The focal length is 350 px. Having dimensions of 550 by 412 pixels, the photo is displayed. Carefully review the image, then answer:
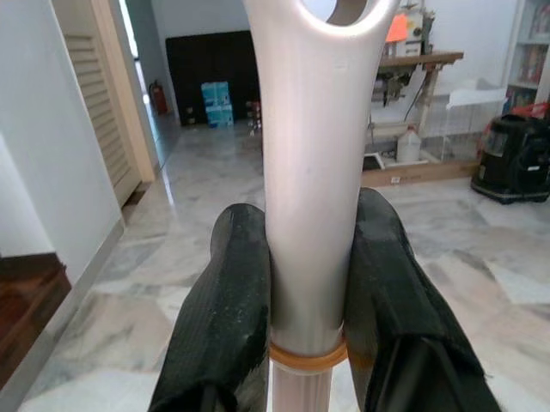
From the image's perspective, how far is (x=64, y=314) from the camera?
1127mm

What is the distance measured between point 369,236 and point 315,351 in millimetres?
32

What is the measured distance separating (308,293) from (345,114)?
0.039 m

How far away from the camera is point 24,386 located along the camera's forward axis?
0.929m

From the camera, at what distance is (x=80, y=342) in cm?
107.8

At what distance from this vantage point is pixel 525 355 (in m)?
0.928

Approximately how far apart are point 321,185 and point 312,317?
0.107ft

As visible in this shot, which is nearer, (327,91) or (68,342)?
(327,91)

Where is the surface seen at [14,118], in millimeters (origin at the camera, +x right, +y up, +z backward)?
(-750, 251, -998)

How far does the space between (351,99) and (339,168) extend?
0.013 meters

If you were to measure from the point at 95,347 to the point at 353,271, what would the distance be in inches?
47.42

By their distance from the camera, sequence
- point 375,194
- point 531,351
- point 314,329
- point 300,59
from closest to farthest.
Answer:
1. point 300,59
2. point 314,329
3. point 375,194
4. point 531,351

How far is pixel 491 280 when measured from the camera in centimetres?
118.4

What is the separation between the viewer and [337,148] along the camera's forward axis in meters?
0.066

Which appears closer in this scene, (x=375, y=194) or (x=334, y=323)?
(x=334, y=323)

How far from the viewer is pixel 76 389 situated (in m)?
0.937

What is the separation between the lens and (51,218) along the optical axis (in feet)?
3.674

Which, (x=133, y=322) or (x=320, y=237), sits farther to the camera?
(x=133, y=322)

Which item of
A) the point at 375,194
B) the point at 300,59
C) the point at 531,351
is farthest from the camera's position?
the point at 531,351

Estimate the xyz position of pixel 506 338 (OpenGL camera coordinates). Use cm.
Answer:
(64.4, -37.3, -97.6)

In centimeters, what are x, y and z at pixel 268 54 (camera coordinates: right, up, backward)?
(-0.1, 2.7, -6.3)

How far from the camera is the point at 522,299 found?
3.588ft

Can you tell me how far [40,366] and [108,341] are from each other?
6.99 inches
